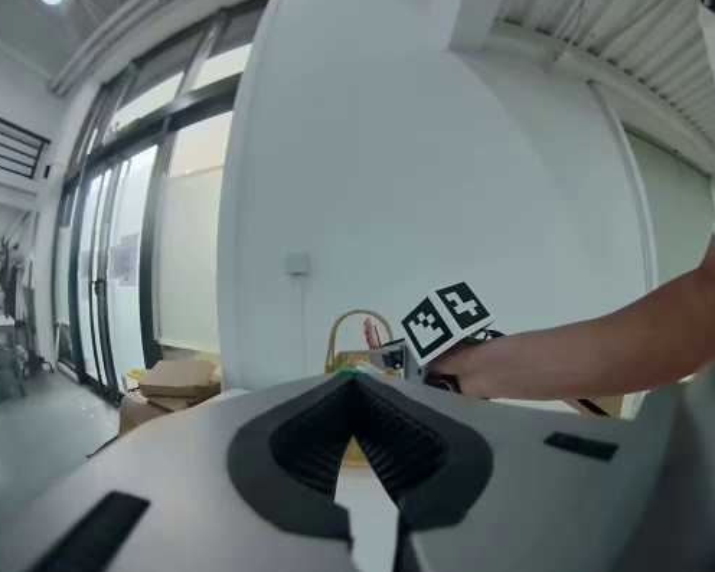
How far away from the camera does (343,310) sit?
0.822m

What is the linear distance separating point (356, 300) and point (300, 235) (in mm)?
338

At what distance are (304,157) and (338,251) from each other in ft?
1.448

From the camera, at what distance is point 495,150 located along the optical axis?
2.541 ft

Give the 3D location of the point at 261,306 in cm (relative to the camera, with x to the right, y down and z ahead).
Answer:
(-38.8, 8.6, 84.0)

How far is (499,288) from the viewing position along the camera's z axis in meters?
0.787

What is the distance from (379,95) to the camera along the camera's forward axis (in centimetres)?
79.7

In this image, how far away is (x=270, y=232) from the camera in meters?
0.835

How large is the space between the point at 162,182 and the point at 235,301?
55.78 inches

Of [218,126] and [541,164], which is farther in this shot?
[218,126]

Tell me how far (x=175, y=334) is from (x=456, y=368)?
5.862 ft

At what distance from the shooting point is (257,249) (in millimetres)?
839

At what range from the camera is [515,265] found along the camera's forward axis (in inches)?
30.80

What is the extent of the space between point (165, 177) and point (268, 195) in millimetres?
1320

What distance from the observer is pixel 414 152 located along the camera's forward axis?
79.5 centimetres

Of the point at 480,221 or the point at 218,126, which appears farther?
the point at 218,126

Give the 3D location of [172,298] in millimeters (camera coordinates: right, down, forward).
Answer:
(-1321, 118, 1276)

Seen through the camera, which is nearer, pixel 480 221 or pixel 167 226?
pixel 480 221

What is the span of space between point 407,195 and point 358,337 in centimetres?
58.7

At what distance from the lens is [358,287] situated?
81.7cm

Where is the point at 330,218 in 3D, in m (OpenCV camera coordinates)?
(-0.104, -0.265, 0.819)
